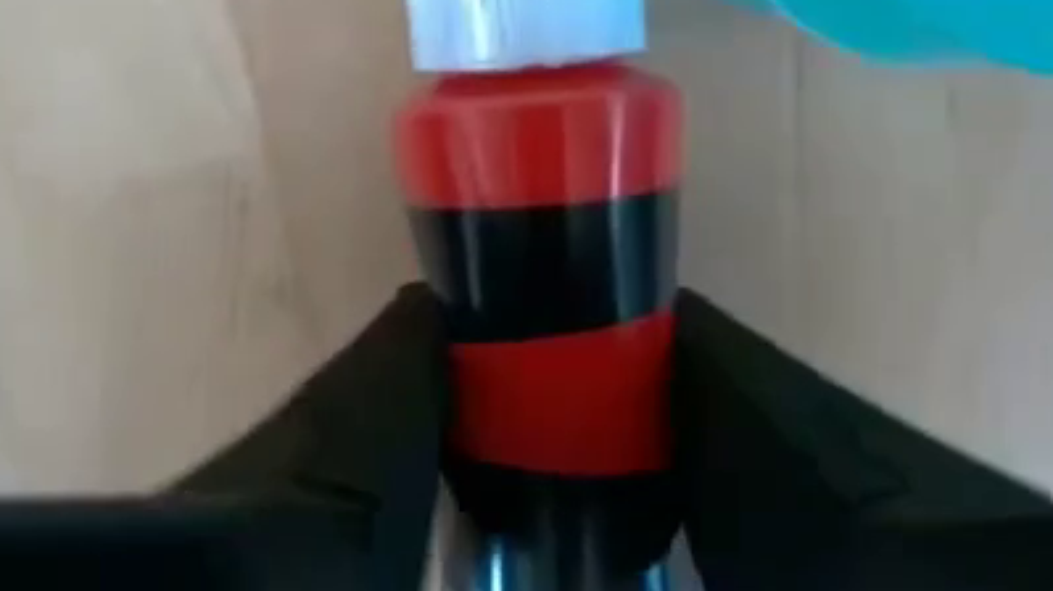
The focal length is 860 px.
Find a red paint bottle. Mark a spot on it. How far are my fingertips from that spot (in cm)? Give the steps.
Where the fingertips would meet: pixel (559, 325), depth ≈ 10.9 cm
Red paint bottle: pixel (542, 127), depth ≈ 8.5 cm
Forward = object depth − fingertip depth = 8.5 − 10.9 = -2.4 cm
Right of the fingertips ≈ -0.4 cm
Down from the fingertips ≈ -2.4 cm
Straight-line distance = √(forward² + right² + down²) = √((-2.4)² + (-0.4)² + (-2.4)²) = 3.4 cm
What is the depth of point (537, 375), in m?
0.09
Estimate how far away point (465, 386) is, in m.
0.09
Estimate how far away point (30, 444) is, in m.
0.12
